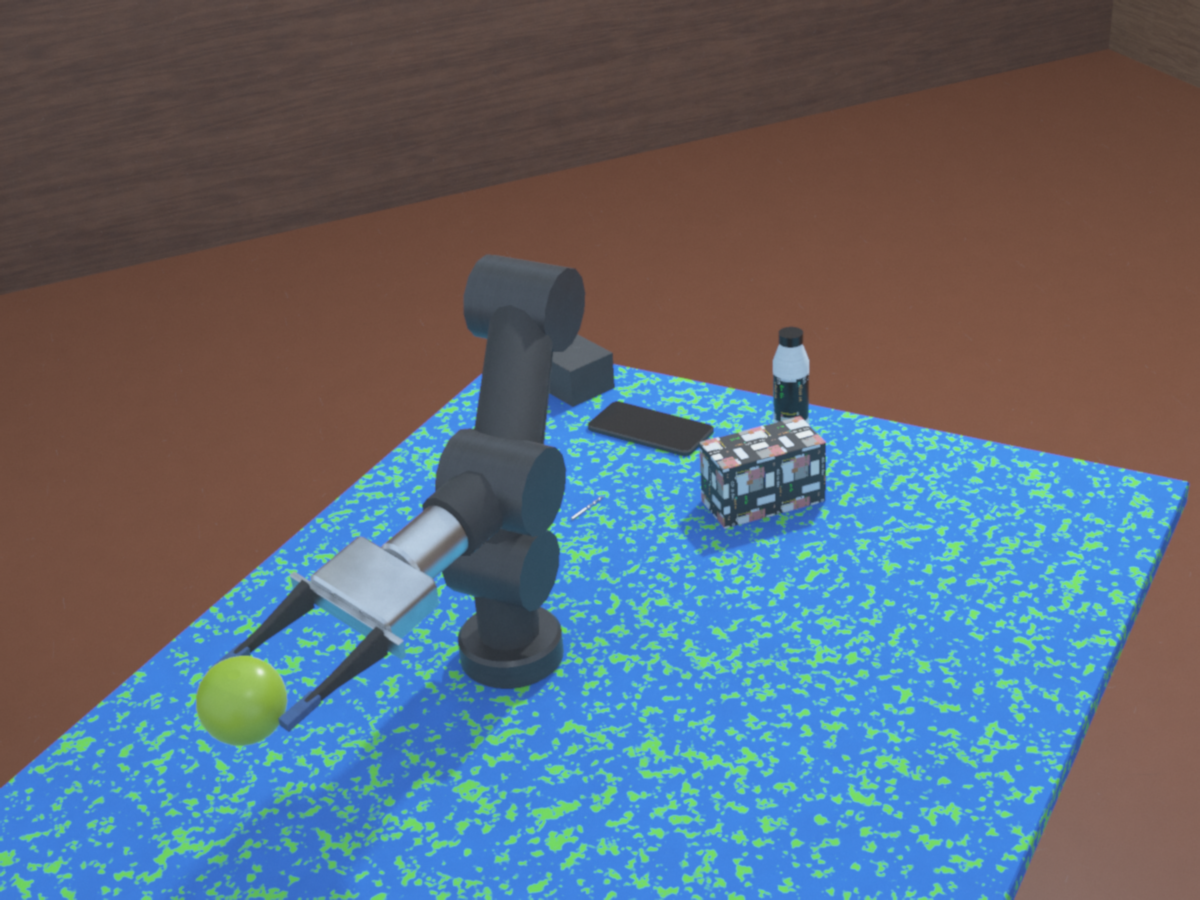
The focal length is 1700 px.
The physical length of the box at <762, 471> comes to roughly 15 cm.
The span of the box at <762, 471> from edge to edge is 10 cm.
